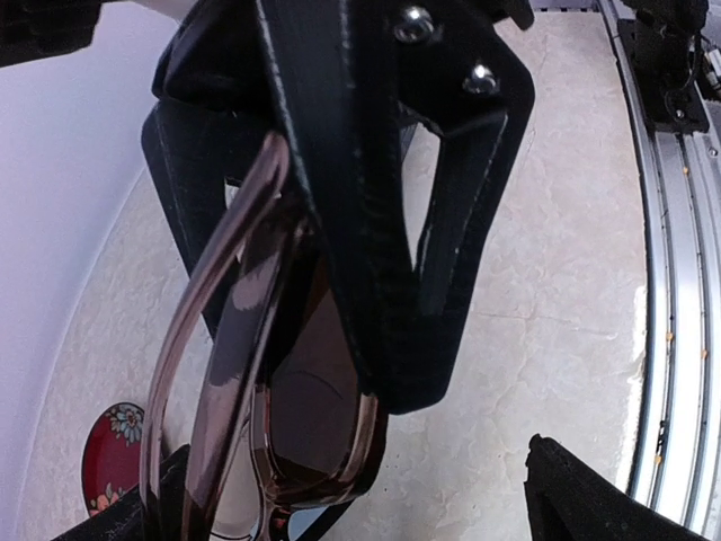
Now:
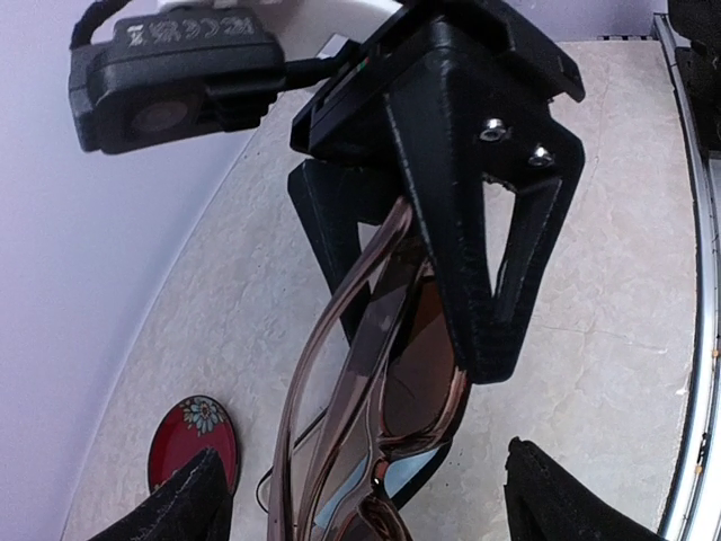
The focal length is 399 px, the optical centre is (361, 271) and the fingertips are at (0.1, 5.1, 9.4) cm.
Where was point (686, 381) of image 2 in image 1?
[639, 367]
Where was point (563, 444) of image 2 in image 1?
[509, 441]
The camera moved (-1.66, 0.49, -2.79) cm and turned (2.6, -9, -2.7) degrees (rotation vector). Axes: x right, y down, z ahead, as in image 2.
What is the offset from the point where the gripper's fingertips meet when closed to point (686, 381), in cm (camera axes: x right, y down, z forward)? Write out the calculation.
Match in image 1: (639, 367)
Lens distortion: too large to triangulate
Depth by eye ≈ 21.2 cm
Right of the camera ≈ 23.4 cm
Down from the camera ≈ 7.9 cm
Offset = (right, down, depth) - fingertips = (23.4, 7.9, 21.2) - (0.1, 5.1, 9.4) = (23.3, 2.8, 11.8) cm
Between the fingers? no
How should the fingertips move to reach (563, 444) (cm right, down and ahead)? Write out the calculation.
Match in image 1: (509, 441)
Lens distortion: too large to triangulate
Depth by eye ≈ 24.0 cm
Right of the camera ≈ 14.4 cm
Down from the camera ≈ 12.3 cm
Offset = (right, down, depth) - fingertips = (14.4, 12.3, 24.0) - (0.1, 5.1, 9.4) = (14.3, 7.2, 14.6) cm
Between the fingers? no
